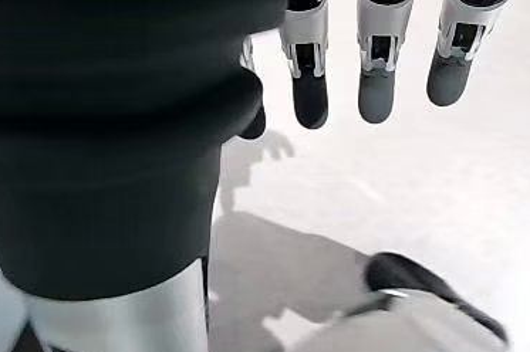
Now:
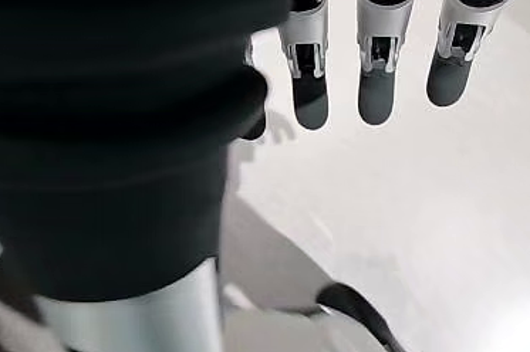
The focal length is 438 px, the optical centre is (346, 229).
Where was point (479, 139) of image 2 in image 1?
[487, 76]
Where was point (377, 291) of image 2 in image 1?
[419, 259]
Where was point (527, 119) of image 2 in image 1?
out of view
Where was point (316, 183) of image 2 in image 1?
[328, 165]
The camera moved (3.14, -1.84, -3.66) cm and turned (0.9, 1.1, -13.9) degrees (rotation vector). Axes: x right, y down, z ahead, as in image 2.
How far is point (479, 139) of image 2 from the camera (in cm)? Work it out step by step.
Same point in image 1: (487, 76)
Lens distortion: small
Without the rotation = (487, 76) rotated by (-0.9, -1.1, 13.9) degrees = (509, 121)
Shift in x = 509 − 479 = 30 px
Pixels from centre = 509 − 346 = 163 px
Depth = (focal length × move right − pixels from centre × move ahead) ÷ shift = (438 × 3.14 − 163 × (-3.66)) ÷ 30 = (1375.32 − (-596.58)) ÷ 30 = 1971.9 ÷ 30 = 65.7 cm
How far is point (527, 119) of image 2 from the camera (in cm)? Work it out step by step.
Same point in image 1: out of view, so can't triangulate
Estimated depth ≈ 65.5 cm
